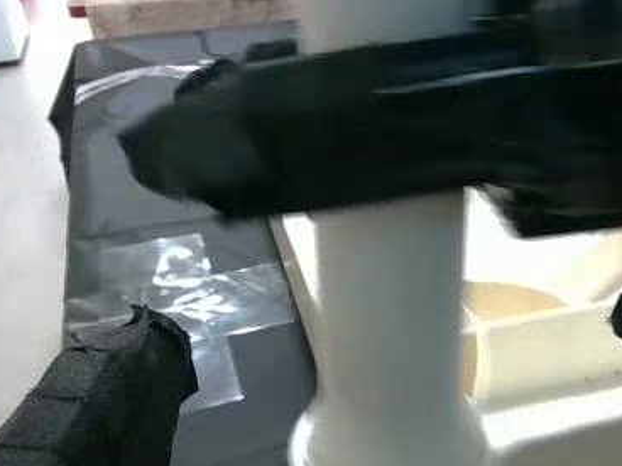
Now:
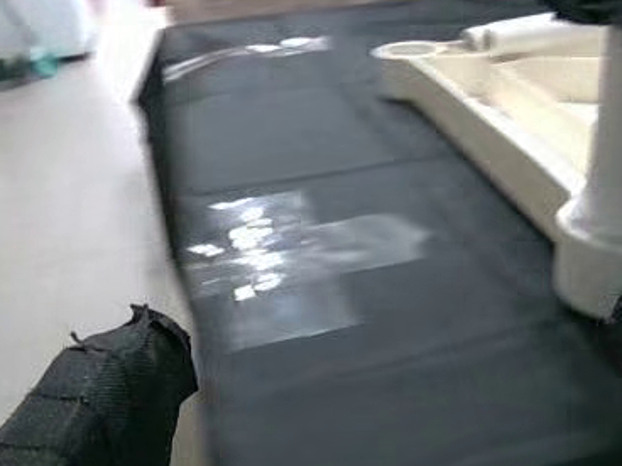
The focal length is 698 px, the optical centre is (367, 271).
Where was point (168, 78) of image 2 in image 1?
[79, 98]
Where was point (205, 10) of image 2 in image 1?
[127, 23]
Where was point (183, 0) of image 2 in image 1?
[105, 12]
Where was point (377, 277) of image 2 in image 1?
[270, 337]
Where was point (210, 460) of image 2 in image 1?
out of view
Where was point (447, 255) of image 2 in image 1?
hidden
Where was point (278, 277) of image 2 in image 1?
hidden
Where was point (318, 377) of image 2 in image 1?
[190, 463]
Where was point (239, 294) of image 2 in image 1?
hidden
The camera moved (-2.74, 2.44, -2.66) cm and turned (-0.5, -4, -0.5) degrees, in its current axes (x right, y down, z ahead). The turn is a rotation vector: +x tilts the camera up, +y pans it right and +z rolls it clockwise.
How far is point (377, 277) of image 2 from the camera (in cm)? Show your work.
Same point in image 1: (270, 337)
Lens distortion: small
Corrected for the turn = (270, 337) rotated by (0.5, 4, 0.5) degrees = (319, 330)
Shift in x = 319 - 377 = -58 px
Pixels from centre = 319 - 367 = -48 px
Depth = (focal length · move right - pixels from centre · move ahead) / shift = (698 · (-2.74) - (-48) · (-2.66)) / (-58) = (-1912.52 - 127.68) / (-58) = -2040.2 / (-58) = 35.2 cm
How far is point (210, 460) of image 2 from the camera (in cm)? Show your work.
Same point in image 1: out of view, so can't triangulate
Depth ≈ 25.4 cm
